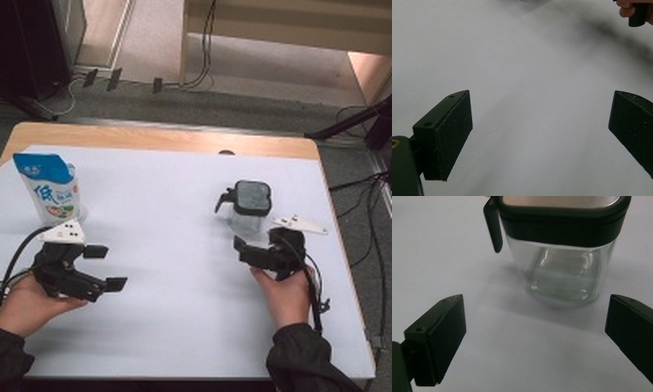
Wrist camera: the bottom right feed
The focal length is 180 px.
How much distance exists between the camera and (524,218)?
3.98 inches

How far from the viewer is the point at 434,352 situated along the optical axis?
0.06 m

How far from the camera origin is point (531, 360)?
138mm

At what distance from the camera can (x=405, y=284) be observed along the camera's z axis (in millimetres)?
213

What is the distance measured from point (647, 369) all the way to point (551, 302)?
0.10 m

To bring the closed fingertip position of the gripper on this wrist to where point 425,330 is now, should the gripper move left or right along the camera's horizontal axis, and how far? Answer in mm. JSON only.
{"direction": "left", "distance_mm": 42}

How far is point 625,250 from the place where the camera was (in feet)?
0.59

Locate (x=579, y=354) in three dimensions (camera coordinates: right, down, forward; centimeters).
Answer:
(4.3, 4.6, 13.3)

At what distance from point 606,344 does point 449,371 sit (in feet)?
0.41

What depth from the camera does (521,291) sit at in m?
0.17

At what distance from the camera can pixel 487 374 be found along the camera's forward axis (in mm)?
138

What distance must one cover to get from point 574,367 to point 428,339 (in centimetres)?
10.5

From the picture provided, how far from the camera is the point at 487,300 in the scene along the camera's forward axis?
0.581 ft

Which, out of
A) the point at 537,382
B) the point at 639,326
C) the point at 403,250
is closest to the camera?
the point at 639,326

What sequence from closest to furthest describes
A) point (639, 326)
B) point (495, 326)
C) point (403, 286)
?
point (639, 326)
point (495, 326)
point (403, 286)

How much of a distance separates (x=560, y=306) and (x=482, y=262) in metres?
0.11

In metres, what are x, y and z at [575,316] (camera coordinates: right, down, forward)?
(0.045, 0.019, 0.151)

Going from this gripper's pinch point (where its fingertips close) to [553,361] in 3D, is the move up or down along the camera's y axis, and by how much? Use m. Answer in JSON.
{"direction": "down", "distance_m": 0.045}

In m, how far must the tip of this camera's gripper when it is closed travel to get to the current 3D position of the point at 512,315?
0.05

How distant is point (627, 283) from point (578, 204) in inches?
3.98

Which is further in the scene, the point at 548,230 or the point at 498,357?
the point at 498,357

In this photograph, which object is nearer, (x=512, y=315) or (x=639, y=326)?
(x=639, y=326)

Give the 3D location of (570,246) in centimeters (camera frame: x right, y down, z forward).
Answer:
(2.8, -2.8, 10.5)

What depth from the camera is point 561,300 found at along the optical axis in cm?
16.1

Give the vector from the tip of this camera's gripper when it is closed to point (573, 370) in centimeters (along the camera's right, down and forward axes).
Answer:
(2.9, 4.9, 1.6)

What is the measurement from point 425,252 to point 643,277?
26.1 cm

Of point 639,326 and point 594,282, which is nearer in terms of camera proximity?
point 639,326
